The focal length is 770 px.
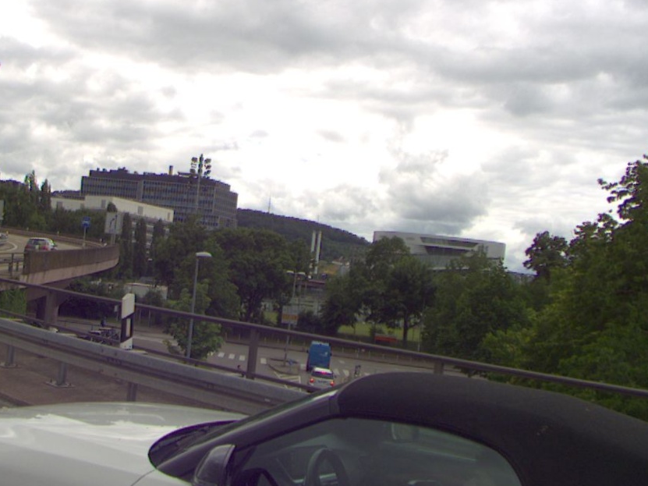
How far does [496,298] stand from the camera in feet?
178

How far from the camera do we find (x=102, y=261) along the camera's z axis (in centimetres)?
5135

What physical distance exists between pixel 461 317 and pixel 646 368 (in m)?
38.4

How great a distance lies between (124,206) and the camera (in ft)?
193

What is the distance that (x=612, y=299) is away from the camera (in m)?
19.6

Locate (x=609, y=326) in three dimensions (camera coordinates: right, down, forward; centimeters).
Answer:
(718, 211, 2164)

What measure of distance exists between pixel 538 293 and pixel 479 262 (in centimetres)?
1138

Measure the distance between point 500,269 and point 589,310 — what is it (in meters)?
31.9

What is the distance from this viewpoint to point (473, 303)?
55780 millimetres

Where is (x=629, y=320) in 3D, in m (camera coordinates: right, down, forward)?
(7.43, 1.90, 21.02)

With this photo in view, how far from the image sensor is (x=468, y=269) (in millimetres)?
66379

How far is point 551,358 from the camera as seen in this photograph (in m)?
23.9

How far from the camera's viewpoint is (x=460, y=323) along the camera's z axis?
54.9 metres

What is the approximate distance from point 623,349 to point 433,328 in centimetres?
4500

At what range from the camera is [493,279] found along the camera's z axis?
55.7 metres

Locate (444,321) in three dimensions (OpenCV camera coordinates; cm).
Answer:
(901, 592, 6255)
